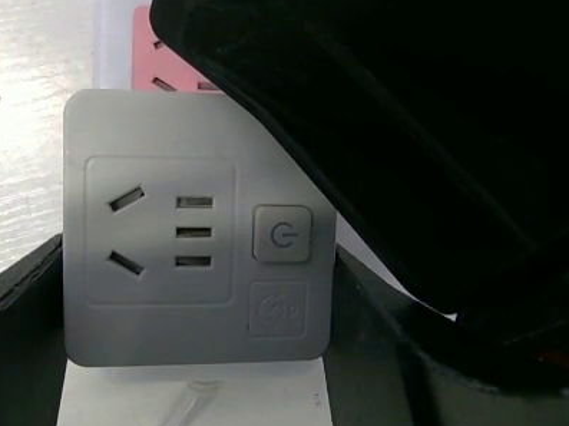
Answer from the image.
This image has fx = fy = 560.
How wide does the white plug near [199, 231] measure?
5.8 cm
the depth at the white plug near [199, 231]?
11.9 cm
